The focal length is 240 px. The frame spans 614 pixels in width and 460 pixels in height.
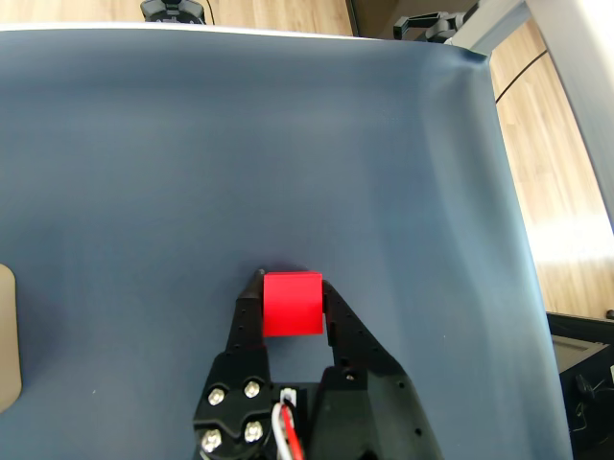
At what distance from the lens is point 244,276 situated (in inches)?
6.00

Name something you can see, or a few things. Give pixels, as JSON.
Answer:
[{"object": "red cube", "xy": [293, 303]}]

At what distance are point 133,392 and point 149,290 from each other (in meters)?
0.06

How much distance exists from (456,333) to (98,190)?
0.853ft

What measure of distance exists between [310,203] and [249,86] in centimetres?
9.5

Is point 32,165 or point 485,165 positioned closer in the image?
point 32,165

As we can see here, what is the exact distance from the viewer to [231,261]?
152 millimetres

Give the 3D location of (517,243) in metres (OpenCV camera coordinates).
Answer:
(0.176, 0.011, 0.190)

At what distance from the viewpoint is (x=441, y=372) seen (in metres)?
0.17

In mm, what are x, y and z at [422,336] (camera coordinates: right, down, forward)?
(88, 77, 169)

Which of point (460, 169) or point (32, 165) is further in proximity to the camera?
point (460, 169)

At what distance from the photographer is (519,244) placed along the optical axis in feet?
0.62

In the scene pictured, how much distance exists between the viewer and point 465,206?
194mm

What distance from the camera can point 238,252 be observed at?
0.505 ft

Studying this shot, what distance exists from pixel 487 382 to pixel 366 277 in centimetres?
12.0

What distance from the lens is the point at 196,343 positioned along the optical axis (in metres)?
0.14

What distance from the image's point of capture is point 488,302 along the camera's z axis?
0.18 meters
